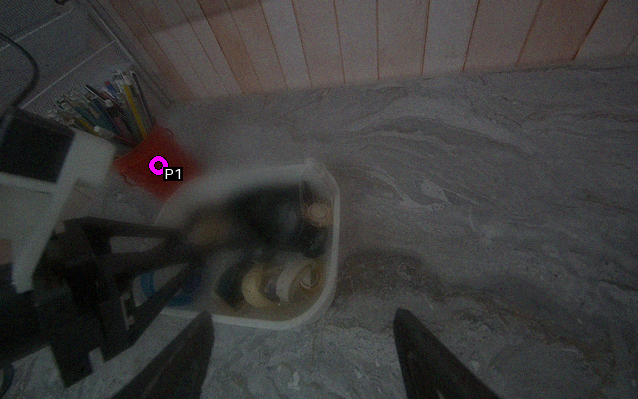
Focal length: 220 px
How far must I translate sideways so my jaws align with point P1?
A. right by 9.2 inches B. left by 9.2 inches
B. left by 9.2 inches

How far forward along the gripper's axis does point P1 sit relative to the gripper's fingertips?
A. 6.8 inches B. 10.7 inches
B. 10.7 inches

